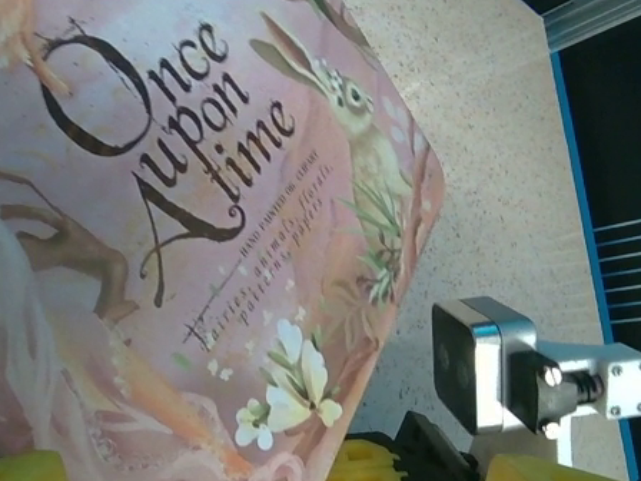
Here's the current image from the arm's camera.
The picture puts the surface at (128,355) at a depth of 4.4 inches.
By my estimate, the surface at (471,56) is 20.2 inches from the camera.
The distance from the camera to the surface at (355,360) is 6.4 inches.
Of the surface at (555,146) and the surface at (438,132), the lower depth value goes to the surface at (438,132).
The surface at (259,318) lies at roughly 5.5 inches from the camera.
